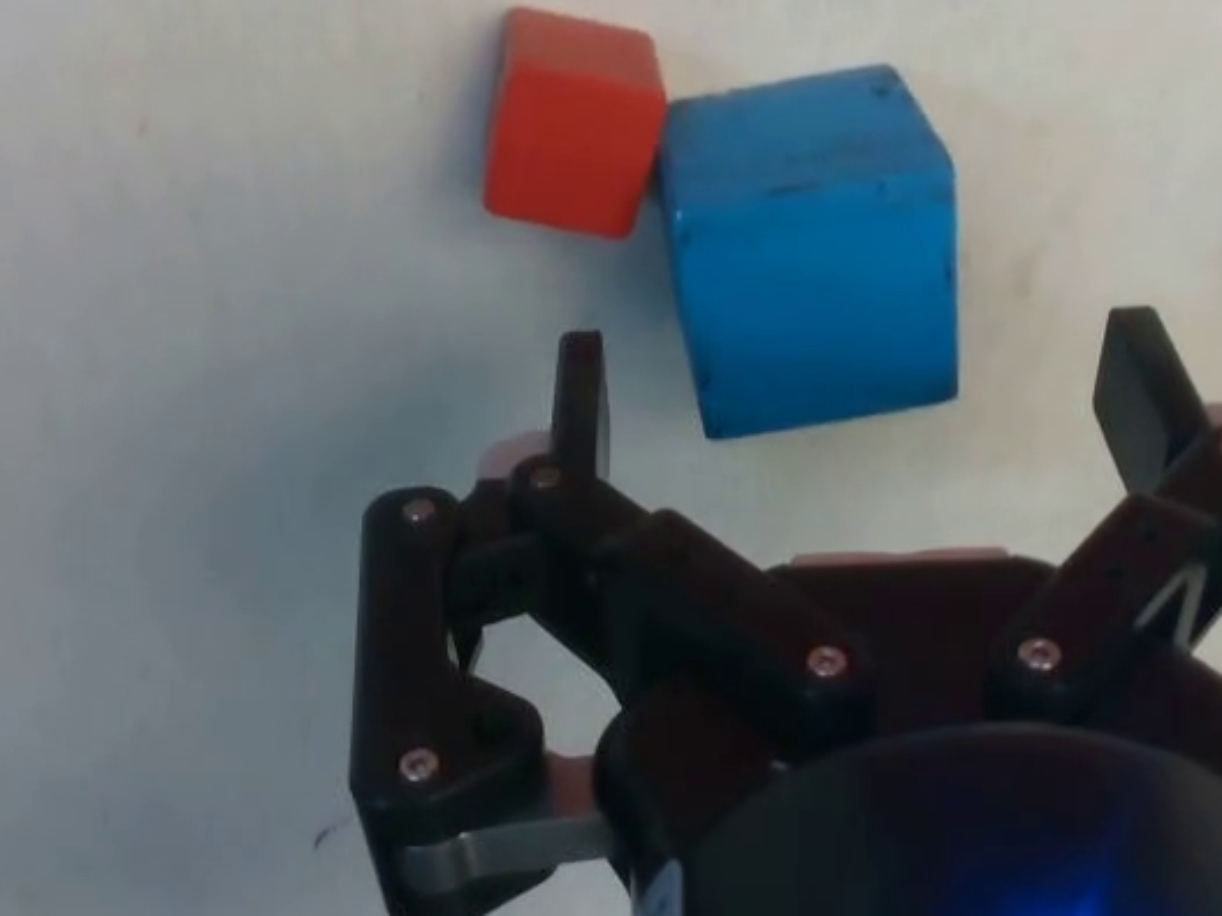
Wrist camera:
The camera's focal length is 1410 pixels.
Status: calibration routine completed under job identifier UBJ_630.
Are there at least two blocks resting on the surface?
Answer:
Yes, there are.
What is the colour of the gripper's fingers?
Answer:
Black
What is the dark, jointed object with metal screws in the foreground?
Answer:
It is a robotic gripper.
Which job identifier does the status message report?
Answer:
UBJ_630
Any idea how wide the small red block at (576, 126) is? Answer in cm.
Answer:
3.0 centimeters
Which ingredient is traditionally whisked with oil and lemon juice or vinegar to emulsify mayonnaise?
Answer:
Egg yolk
